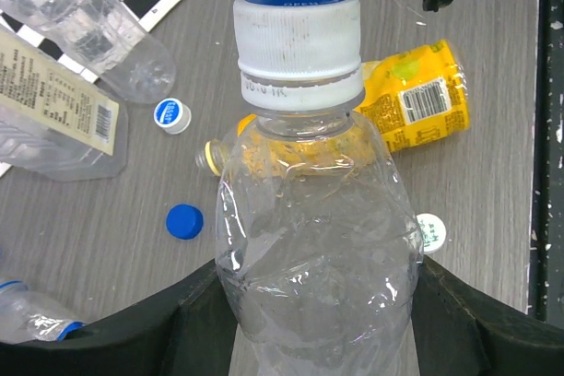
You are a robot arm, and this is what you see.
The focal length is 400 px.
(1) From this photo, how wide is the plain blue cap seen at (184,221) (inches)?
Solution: About 1.2 in across.
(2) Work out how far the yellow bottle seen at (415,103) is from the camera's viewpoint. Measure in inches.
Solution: 10.7 in, roughly.
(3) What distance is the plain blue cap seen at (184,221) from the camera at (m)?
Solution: 0.341 m.
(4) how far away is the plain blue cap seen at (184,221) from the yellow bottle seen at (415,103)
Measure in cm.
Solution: Looks like 21.2 cm.
